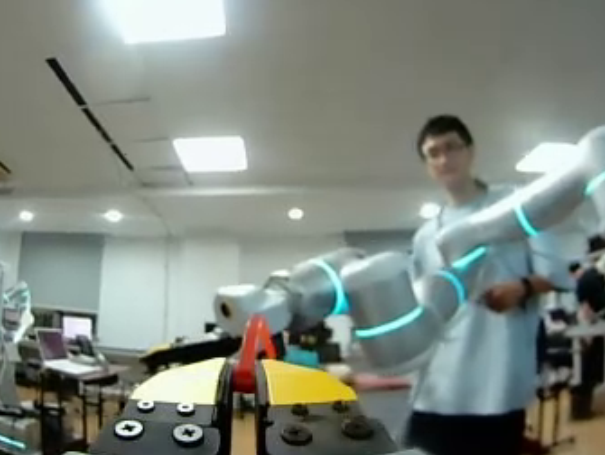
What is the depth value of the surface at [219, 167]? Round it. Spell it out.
three hundred fifty-four centimetres
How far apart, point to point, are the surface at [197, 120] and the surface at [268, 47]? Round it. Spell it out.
ninety-five centimetres
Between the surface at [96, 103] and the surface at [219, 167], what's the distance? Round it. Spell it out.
one hundred thirty-nine centimetres
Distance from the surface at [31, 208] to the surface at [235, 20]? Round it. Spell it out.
three hundred seventy-nine centimetres
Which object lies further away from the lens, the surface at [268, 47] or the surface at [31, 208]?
the surface at [31, 208]
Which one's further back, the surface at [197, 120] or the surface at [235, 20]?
the surface at [197, 120]
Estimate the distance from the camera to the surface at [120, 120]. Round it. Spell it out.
two hundred sixty-six centimetres
